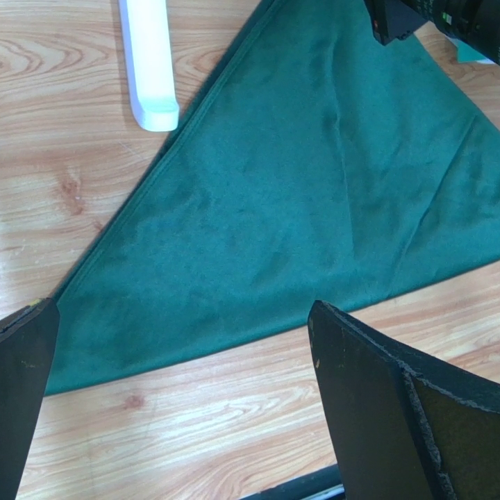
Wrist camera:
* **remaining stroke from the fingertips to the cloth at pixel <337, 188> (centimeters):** 23
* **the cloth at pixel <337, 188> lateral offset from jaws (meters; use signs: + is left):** -0.14
